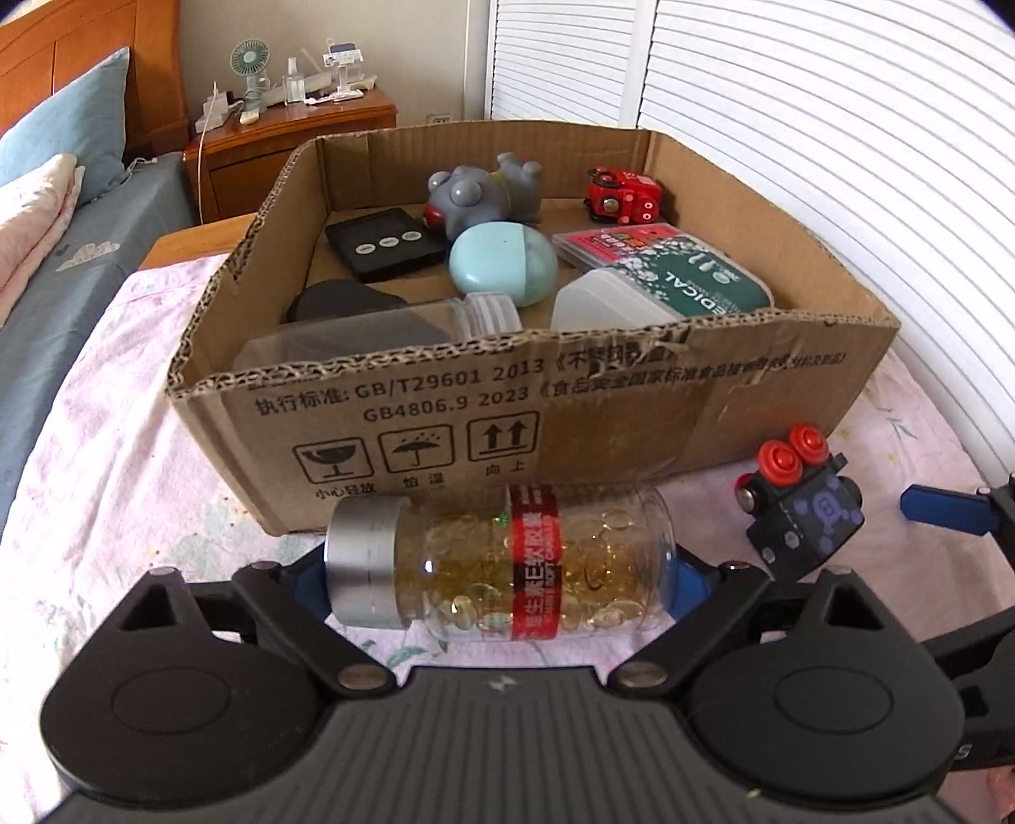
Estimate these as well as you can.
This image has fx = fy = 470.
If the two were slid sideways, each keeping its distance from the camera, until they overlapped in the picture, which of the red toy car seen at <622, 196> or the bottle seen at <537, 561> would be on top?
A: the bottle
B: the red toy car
A
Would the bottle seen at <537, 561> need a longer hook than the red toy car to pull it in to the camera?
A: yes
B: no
B
